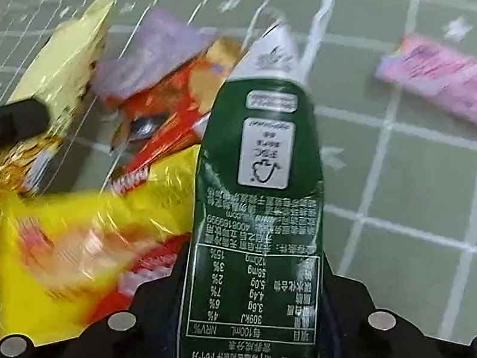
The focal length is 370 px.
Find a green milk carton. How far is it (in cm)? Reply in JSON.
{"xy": [254, 269], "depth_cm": 9.2}
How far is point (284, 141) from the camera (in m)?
0.105
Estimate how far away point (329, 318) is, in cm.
8.4
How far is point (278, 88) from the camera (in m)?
0.109
